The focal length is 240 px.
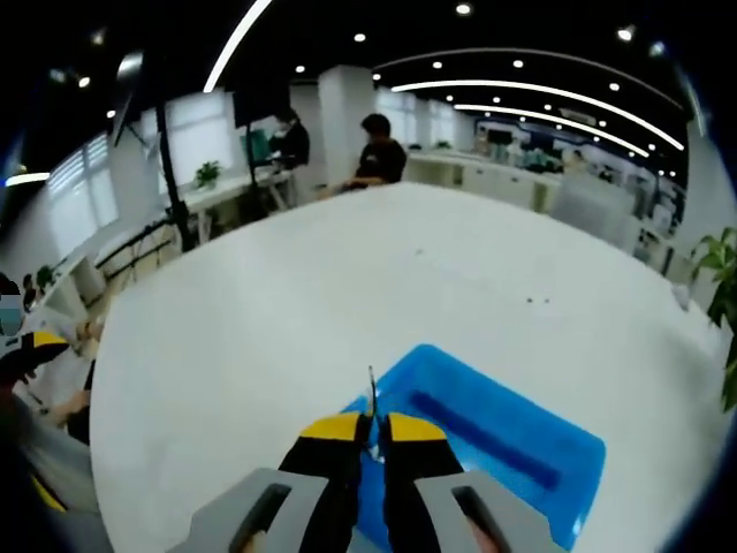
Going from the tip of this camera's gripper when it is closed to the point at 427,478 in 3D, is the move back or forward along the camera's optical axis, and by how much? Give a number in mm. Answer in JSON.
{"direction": "back", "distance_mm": 74}

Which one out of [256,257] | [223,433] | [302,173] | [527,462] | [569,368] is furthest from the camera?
[302,173]

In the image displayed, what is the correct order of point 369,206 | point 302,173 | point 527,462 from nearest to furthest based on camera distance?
point 527,462, point 369,206, point 302,173

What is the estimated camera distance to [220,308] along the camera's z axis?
0.315m

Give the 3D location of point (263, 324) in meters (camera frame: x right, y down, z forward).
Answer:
(-0.137, 0.039, 0.284)

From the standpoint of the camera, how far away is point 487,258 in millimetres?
401

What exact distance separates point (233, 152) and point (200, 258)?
390.3 cm

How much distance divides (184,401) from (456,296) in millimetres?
355

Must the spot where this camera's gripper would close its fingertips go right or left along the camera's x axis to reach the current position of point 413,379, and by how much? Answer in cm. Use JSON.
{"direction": "right", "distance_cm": 2.8}

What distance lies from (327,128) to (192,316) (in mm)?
3962

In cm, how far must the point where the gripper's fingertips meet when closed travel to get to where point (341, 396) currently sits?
8.7

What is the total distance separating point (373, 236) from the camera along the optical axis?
0.491m

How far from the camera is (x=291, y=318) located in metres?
0.292

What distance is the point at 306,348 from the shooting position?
251 mm

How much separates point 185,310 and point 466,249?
50.6 cm

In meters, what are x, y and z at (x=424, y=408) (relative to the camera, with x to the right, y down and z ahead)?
(0.043, 0.095, 0.182)

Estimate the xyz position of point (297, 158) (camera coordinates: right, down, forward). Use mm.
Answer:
(-711, -1290, 2006)

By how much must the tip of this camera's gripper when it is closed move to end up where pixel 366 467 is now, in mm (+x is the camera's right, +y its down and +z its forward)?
(-8, 63, 18)

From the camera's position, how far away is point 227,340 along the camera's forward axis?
0.260 meters

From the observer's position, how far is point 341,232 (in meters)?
0.522

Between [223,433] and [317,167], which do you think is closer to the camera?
[223,433]

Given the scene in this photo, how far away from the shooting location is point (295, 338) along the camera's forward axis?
0.264m

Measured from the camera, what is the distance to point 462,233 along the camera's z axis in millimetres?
496

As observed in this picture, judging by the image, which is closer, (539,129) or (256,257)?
(256,257)

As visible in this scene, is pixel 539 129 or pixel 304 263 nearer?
pixel 304 263

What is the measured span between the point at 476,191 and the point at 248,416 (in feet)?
8.700

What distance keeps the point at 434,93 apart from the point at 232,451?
6369 mm
